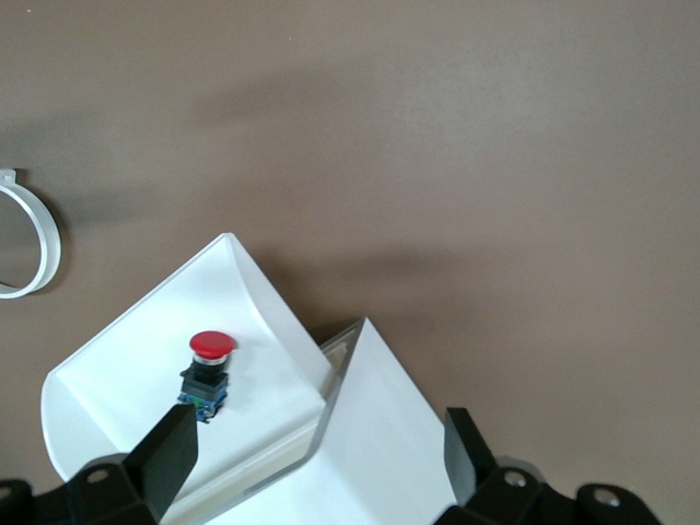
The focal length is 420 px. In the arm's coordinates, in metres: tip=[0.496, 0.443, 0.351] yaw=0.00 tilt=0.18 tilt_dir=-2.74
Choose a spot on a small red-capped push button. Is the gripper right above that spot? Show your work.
Small red-capped push button: at (212, 345)
Going straight down, the gripper lands at: (389, 259)
Error right in the image ~ -0.148 m
Error up in the image ~ -0.052 m
Image right, in the arm's axes = (cos(yaw), sin(yaw)) = (cos(0.00), sin(0.00)) = (1.000, 0.000)
Image up, in the arm's axes = (-sin(yaw), cos(yaw)) = (0.000, 1.000)
Move = error right * image right + error up * image up = -0.148 * (1.000, 0.000) + (-0.052) * (0.000, 1.000) = (-0.148, -0.052) m
New position = tip + move = (0.496, 0.443) + (-0.148, -0.052) = (0.348, 0.391) m
Length of the move = sqrt((-0.148)**2 + (-0.052)**2) = 0.157 m
Lined up (within 0.02 m)? 0.157 >= 0.02, so no
